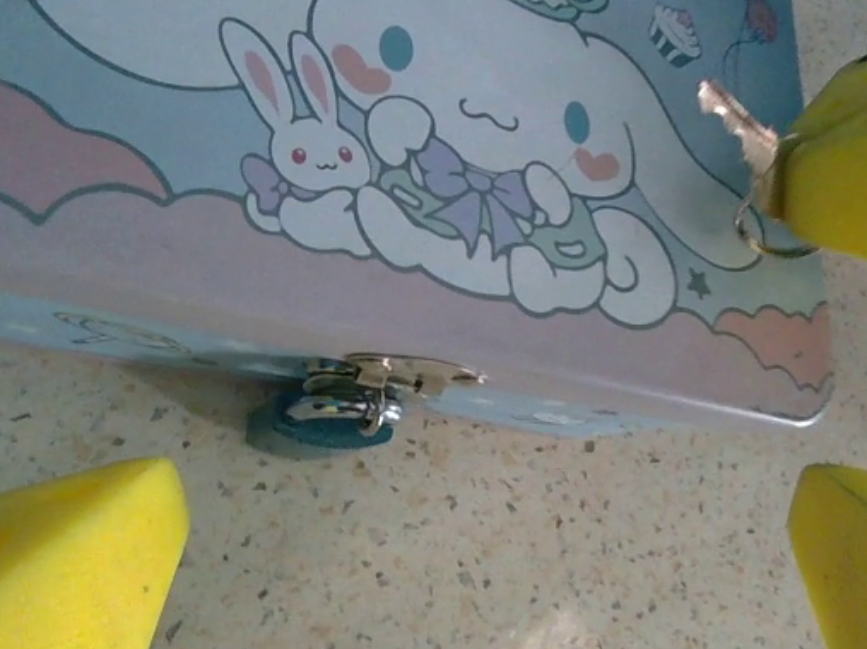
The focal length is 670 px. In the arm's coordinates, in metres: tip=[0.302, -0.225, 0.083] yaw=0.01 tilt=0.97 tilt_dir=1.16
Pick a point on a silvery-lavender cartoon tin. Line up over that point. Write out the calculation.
Silvery-lavender cartoon tin: at (272, 67)
Going straight down, the gripper lands at: (327, 505)
Gap right in the image: about -0.037 m
Gap up in the image: about 0.055 m
Image right, in the arm's axes = (cos(yaw), sin(yaw)) = (cos(0.01), sin(0.01)) = (1.000, 0.010)
Image up, in the arm's axes = (-sin(yaw), cos(yaw)) = (-0.010, 1.000)
Move = gap right * image right + gap up * image up = -0.037 * (1.000, 0.010) + 0.055 * (-0.010, 1.000) = (-0.038, 0.055) m
Target = tip + move = (0.302, -0.225) + (-0.038, 0.055) = (0.264, -0.170) m
Distance to move = sqrt((-0.038)^2 + 0.055^2) = 0.067 m
Lined up already (within 0.02 m)? 0.067 >= 0.02, so no
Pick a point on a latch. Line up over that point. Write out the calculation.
Latch: at (378, 374)
Going straight down, the gripper lands at: (327, 505)
Gap right in the image: about -0.013 m (measured in the arm's xy plane; from this camera angle, the point appears right of the landing spot)
Gap up in the image: about 0.018 m
Image right, in the arm's axes = (cos(yaw), sin(yaw)) = (cos(0.01), sin(0.01)) = (1.000, 0.010)
Image up, in the arm's axes = (-sin(yaw), cos(yaw)) = (-0.010, 1.000)
Move = gap right * image right + gap up * image up = -0.013 * (1.000, 0.010) + 0.018 * (-0.010, 1.000) = (-0.013, 0.018) m
Target = tip + move = (0.302, -0.225) + (-0.013, 0.018) = (0.289, -0.207) m
Distance to move = sqrt((-0.013)^2 + 0.018^2) = 0.022 m
Lined up already (within 0.02 m)? 0.022 >= 0.02, so no
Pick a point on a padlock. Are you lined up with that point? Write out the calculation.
Padlock: at (324, 419)
Going straight down, the gripper lands at: (327, 505)
Gap right in the image: about -0.013 m
Gap up in the image: about 0.014 m
Image right, in the arm's axes = (cos(yaw), sin(yaw)) = (cos(0.01), sin(0.01)) = (1.000, 0.010)
Image up, in the arm's axes = (-sin(yaw), cos(yaw)) = (-0.010, 1.000)
Move = gap right * image right + gap up * image up = -0.013 * (1.000, 0.010) + 0.014 * (-0.010, 1.000) = (-0.013, 0.014) m
Target = tip + move = (0.302, -0.225) + (-0.013, 0.014) = (0.289, -0.211) m
Distance to move = sqrt((-0.013)^2 + 0.014^2) = 0.019 m
Lined up (within 0.02 m)? 0.019 < 0.02, so yes
